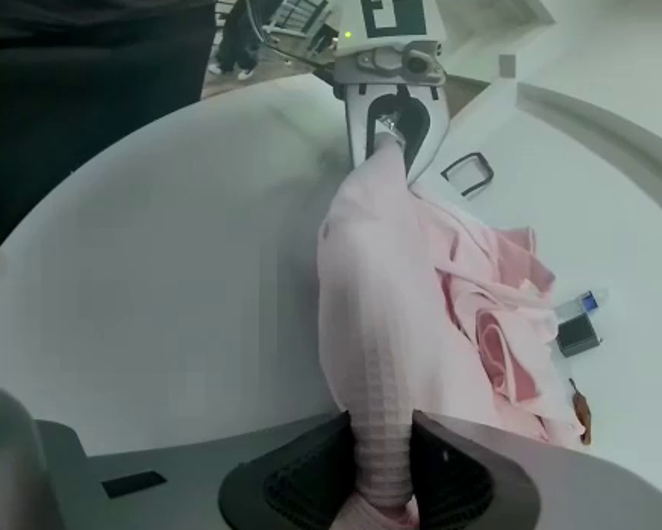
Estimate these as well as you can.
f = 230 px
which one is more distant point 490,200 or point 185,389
point 490,200
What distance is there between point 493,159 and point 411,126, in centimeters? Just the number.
161.2
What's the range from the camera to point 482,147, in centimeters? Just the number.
149.7
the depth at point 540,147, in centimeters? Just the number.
95.6
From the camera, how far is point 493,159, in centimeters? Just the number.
130.9
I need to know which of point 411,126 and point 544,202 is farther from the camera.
point 544,202
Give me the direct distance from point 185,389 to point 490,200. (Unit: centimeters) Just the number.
153.5
